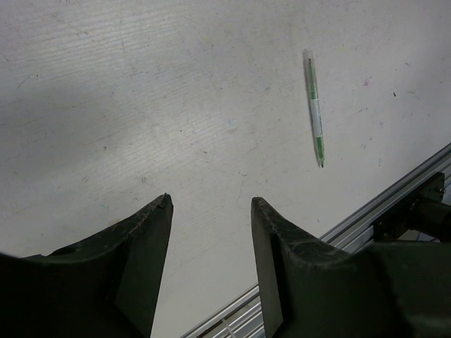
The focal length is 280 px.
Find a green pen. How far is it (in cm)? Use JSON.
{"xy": [315, 113], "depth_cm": 32.9}
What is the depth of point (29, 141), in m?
0.206
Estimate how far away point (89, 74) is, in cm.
21.3
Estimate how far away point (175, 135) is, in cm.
25.9
